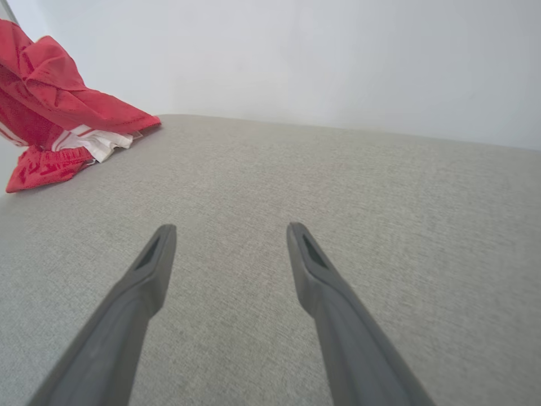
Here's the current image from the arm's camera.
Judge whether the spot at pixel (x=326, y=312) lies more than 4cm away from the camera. yep
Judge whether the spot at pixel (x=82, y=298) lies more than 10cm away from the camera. yep
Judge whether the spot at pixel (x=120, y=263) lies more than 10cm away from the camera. yep
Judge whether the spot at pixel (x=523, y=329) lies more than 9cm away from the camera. yep
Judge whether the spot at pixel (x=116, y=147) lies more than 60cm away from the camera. nope
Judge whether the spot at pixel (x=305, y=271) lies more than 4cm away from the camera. yep
